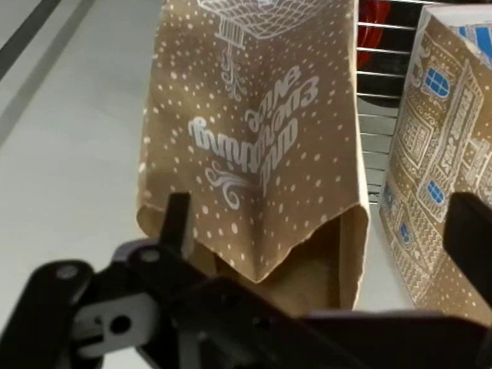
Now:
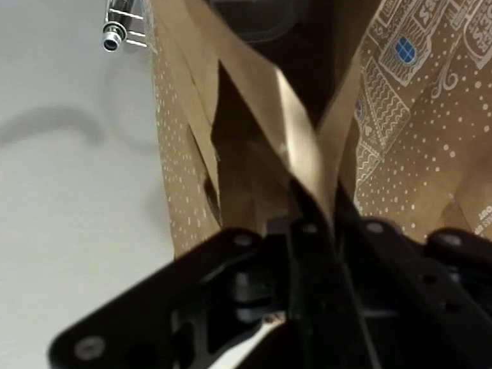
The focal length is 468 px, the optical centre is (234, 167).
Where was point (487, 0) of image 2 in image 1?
[489, 167]
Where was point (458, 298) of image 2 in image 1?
on the gripper
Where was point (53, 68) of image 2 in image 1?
hidden
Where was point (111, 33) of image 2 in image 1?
hidden
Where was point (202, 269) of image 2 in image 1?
on the gripper
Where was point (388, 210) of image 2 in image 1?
hidden
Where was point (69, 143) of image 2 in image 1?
hidden
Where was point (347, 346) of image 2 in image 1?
on the gripper
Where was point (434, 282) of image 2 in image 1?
on the gripper
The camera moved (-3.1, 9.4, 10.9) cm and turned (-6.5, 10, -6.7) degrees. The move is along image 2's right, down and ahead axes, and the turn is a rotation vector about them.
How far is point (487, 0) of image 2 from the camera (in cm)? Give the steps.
Match in image 1: (489, 167)
Lens distortion: small
Without the rotation = (489, 167) rotated by (6.5, -10, 6.7) degrees = (393, 139)
Shift in y = 139 - 0 = 139 px
Pixels from centre = 139 - 167 = -28 px
Depth = (focal length * move down - pixels from centre * move ahead) / shift = (468 * 9.4 - (-28) * 10.9) / 139 = (4399.2 - (-305.2)) / 139 = 4704.4 / 139 = 33.8 cm
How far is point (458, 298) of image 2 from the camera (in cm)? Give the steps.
Match in image 1: it moves with the camera, so can't triangulate
Depth ≈ 9.4 cm
